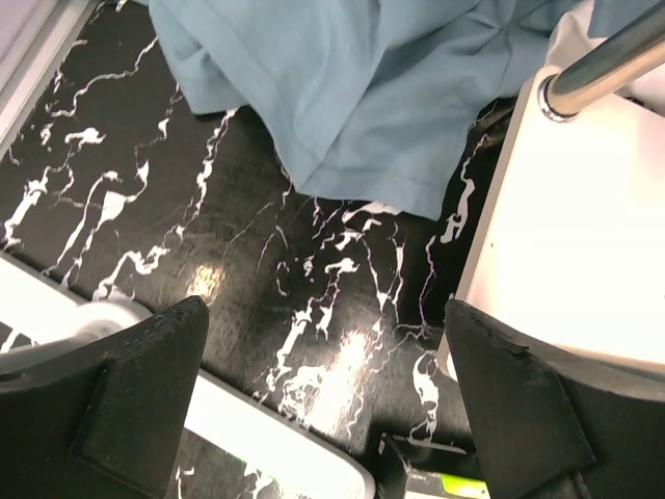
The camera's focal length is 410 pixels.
- Sideways move to line up with the steel leg at pixel [613, 57], please. Tell me briefly.
- Looks like 13.5 centimetres to the right.
- From the wrist camera, does the green-labelled black box at pixel [442, 480] show up left or right of the gripper? Tell me briefly.
- Hmm, right.
- Please say distance from gripper finger tip until the teal shirt at pixel [395, 94]. Answer in a sentence.
- Distance is 17.7 centimetres.
- With 6 centimetres more along my pointing direction, would I still be short of the steel leg at pixel [613, 57]? Reply YES or NO.
- YES.
